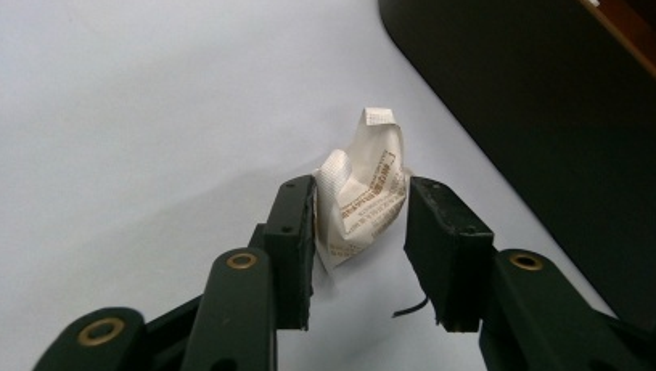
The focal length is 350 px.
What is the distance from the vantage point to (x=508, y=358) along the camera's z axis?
0.204ft

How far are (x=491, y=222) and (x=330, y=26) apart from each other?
0.104m

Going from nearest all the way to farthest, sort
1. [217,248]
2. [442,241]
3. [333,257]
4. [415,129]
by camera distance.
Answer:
[442,241] → [333,257] → [217,248] → [415,129]

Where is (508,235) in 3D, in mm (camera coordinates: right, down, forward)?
(69, 19, 132)

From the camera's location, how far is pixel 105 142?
0.120 metres

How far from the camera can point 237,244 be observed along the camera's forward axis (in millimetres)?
116

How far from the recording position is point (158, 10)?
5.46 inches

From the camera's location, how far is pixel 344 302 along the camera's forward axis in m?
0.116

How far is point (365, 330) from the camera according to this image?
0.114m

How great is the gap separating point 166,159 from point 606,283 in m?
0.161

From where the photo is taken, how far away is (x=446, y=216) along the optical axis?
76 mm

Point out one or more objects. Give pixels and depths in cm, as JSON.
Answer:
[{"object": "crumpled sachet", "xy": [360, 190], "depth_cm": 9.7}]

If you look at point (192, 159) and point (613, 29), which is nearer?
point (613, 29)

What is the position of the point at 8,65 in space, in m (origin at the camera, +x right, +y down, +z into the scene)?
(-0.112, -0.042, 0.123)

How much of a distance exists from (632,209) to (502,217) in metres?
0.040

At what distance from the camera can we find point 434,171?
0.444ft

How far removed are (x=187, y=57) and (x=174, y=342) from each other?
0.109 meters

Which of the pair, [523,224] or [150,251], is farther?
[523,224]
